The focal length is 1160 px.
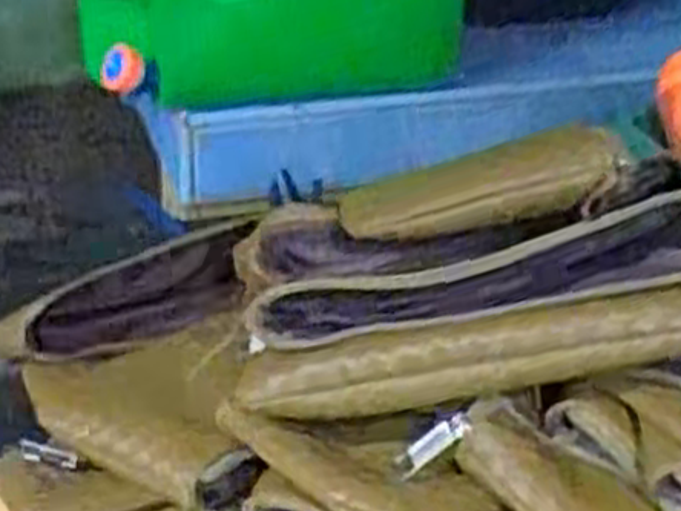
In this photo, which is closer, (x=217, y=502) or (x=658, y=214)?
(x=658, y=214)

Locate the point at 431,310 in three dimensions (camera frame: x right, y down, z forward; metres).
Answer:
(0.036, 0.022, 0.478)

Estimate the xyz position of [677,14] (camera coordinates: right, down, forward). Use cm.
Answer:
(31.8, -23.0, 114.2)

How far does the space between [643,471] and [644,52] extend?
0.776 meters

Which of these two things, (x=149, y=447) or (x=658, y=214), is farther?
(x=149, y=447)

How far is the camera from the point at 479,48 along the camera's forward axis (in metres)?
1.154

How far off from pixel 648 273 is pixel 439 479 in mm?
111

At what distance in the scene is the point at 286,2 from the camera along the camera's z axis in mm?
998

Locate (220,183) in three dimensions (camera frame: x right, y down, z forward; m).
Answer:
(-0.110, -0.066, 1.063)

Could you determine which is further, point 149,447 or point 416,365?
point 149,447

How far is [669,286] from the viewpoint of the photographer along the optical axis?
44.3cm

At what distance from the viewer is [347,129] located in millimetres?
1021

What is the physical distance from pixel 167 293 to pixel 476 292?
0.798ft

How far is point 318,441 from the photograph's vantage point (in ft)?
1.571

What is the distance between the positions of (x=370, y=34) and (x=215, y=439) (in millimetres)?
706

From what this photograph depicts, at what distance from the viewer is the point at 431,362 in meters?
0.454

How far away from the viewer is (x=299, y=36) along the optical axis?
3.489 feet

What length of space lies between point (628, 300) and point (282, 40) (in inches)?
26.79

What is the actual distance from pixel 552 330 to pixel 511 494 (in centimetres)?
6.2

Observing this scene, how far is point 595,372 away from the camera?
0.443 m

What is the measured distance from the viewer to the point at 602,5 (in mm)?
1193
